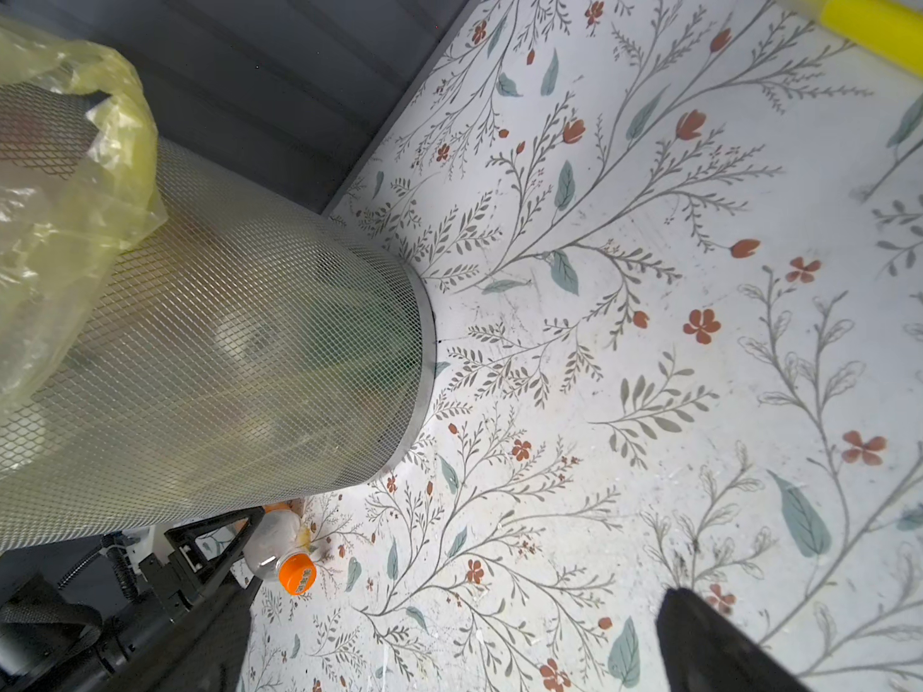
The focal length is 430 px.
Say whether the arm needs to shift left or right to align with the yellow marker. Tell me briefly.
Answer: Hmm, right.
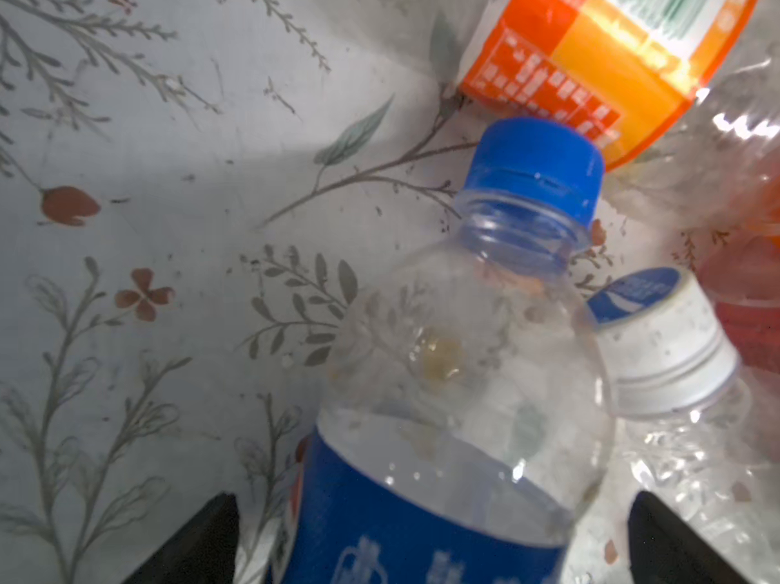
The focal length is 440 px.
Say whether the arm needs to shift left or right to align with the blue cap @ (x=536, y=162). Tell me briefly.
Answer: Hmm, right.
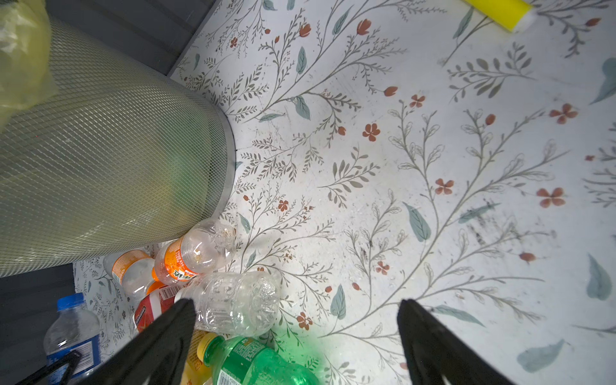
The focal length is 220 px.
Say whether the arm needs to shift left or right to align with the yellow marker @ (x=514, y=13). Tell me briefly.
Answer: Hmm, right.
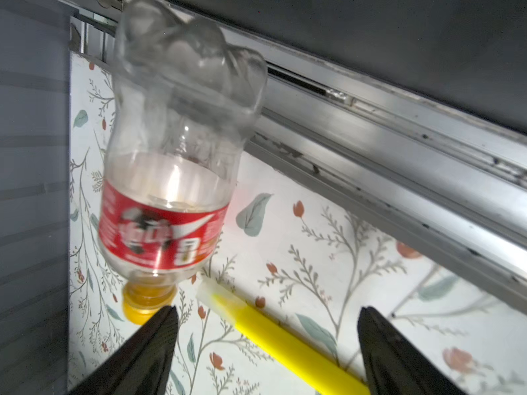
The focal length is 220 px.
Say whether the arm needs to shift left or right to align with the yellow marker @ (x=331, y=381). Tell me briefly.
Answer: Hmm, right.
